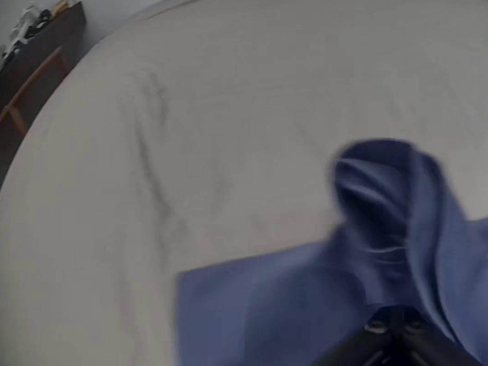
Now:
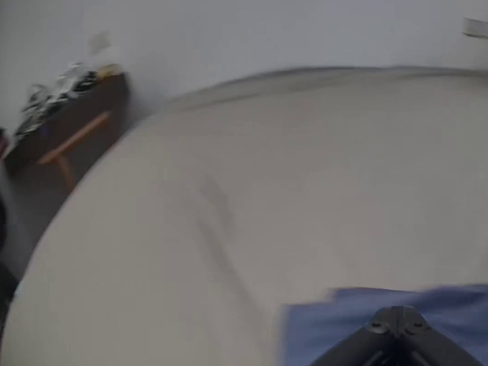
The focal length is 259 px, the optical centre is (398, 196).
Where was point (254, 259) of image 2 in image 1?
[194, 149]
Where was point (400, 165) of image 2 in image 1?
[392, 42]
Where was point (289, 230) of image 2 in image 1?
[244, 108]
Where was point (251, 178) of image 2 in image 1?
[205, 61]
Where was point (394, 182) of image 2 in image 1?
[384, 57]
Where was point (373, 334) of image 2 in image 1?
on the gripper
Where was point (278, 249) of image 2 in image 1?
[226, 132]
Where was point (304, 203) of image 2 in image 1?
[266, 78]
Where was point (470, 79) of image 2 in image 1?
out of view
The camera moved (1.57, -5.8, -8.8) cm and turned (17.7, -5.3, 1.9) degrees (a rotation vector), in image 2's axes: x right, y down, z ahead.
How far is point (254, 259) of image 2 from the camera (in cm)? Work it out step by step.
Match in image 1: (194, 149)
Lens distortion: too large to triangulate
Estimated depth: about 29.8 cm
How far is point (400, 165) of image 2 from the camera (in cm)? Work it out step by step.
Match in image 1: (392, 42)
Lens distortion: too large to triangulate
Estimated depth: about 49.0 cm
